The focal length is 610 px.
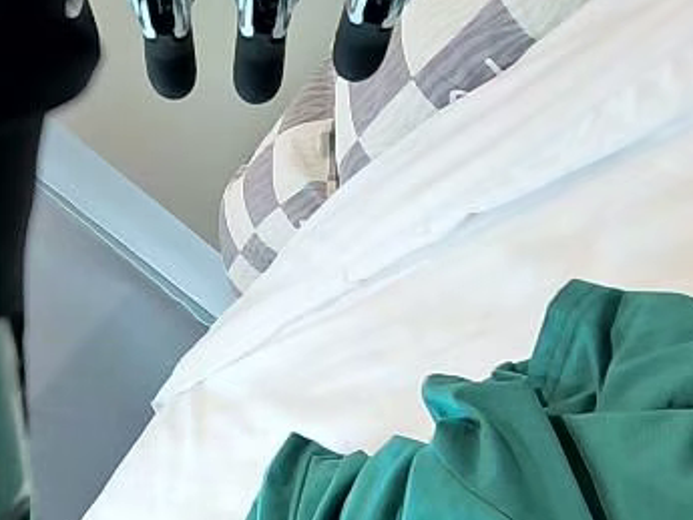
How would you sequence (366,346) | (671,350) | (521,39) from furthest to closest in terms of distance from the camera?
1. (521,39)
2. (366,346)
3. (671,350)

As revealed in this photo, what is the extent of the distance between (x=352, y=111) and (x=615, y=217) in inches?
20.70

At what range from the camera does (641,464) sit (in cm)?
18.8

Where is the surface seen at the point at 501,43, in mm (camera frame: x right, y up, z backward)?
(139, 201, -592)

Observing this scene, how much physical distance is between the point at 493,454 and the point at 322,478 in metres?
0.116

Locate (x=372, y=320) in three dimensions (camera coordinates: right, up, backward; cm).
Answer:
(1.7, -4.4, -46.3)

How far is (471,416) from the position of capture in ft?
0.735

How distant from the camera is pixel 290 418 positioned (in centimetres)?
48.1

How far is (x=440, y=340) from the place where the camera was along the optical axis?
371 millimetres

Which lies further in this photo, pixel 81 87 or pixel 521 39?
pixel 521 39

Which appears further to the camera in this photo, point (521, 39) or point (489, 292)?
point (521, 39)

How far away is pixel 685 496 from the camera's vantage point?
0.583ft

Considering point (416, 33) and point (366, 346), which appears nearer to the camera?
point (366, 346)

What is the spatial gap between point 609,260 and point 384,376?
159 millimetres

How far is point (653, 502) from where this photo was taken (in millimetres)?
182

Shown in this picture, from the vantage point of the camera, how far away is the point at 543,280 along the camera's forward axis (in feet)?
1.063

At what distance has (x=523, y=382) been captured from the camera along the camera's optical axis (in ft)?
0.745

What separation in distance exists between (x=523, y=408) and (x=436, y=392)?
3.3cm

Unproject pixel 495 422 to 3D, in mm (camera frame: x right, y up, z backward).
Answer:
(48, -54, -219)

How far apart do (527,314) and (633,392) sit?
11.2cm

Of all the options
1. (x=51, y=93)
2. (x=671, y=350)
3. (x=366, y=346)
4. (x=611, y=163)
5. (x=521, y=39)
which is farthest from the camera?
(x=521, y=39)

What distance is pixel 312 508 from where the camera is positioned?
292mm
